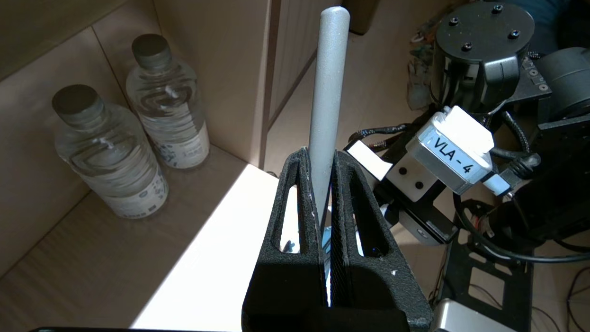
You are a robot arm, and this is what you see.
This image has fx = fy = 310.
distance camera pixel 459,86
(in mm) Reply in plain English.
Close to 218 millimetres.
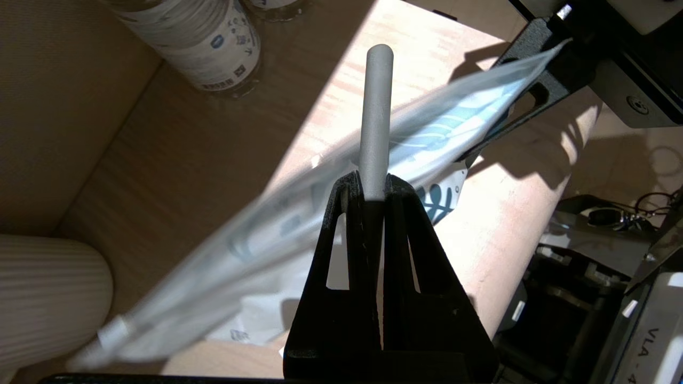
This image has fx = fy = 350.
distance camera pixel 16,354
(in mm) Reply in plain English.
Close to 219 millimetres.
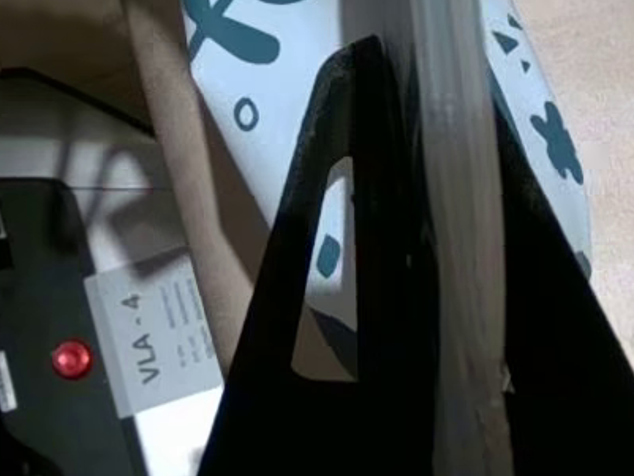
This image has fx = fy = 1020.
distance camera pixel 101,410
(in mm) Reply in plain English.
Close to 720 millimetres.
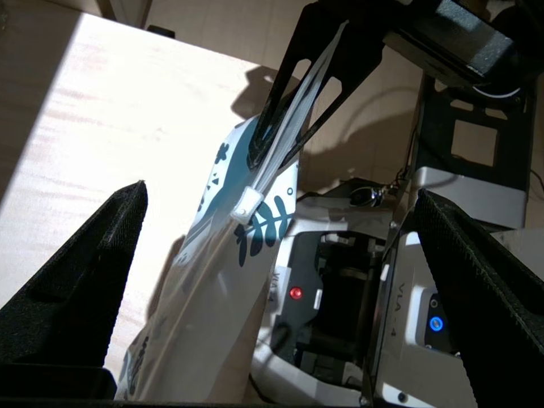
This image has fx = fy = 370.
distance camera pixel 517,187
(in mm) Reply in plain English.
Close to 479 millimetres.
